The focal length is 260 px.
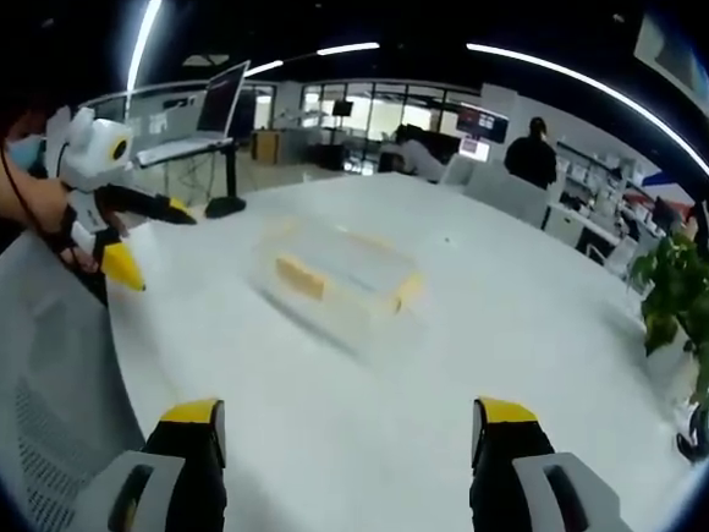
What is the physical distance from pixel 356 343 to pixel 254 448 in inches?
5.83

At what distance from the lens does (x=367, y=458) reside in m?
0.159

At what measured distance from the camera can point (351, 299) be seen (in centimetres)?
23.3

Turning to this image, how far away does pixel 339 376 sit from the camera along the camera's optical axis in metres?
0.225

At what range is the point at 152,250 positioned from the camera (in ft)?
1.180

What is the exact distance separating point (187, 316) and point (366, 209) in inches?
19.09

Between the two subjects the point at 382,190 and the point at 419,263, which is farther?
the point at 382,190

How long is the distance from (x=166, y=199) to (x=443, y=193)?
956 mm

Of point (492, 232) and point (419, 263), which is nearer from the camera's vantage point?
point (419, 263)

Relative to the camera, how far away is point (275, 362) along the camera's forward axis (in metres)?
0.226

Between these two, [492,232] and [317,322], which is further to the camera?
[492,232]

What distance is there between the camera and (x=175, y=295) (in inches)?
10.92

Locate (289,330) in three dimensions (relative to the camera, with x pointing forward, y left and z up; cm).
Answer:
(26.4, 7.0, -6.9)

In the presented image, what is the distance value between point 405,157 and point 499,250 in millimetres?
2134

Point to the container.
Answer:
[340, 277]

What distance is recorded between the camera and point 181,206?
0.270 metres

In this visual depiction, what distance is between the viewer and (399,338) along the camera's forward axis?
0.277m

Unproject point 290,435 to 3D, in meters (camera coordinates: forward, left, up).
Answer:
(0.166, 0.049, -0.132)
